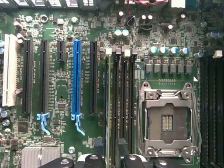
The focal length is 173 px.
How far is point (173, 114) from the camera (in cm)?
22.2
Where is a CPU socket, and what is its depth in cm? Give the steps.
Position in the image: (167, 119)
Endpoints: (168, 89), (172, 157)
Span in pixels = sqrt((172 - 168)^2 + (157 - 89)^2) = 68 px
Real span: about 8.6 cm
Depth = focal length * real span / span in pixels = 173 * 8.6 / 68 = 21.9 cm
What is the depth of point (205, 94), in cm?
22.5
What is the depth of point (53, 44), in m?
0.224
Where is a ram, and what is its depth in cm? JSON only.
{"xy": [109, 104], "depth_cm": 21.7}
